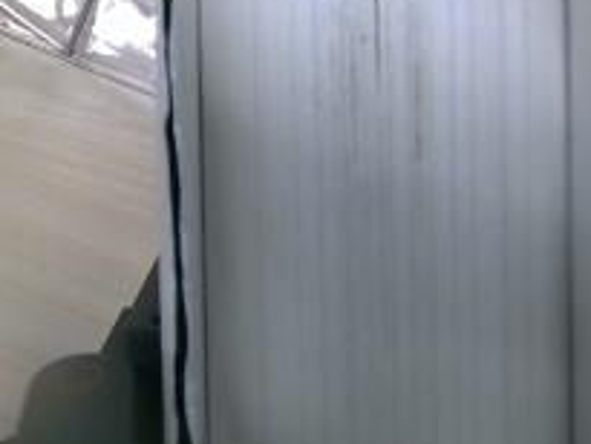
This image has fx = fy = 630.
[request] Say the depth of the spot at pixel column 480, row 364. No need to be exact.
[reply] 62 mm
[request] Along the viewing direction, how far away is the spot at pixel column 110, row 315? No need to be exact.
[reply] 300 mm
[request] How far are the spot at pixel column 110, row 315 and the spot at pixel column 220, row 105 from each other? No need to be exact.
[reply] 256 mm
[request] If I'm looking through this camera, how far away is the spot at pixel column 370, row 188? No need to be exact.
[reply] 63 mm
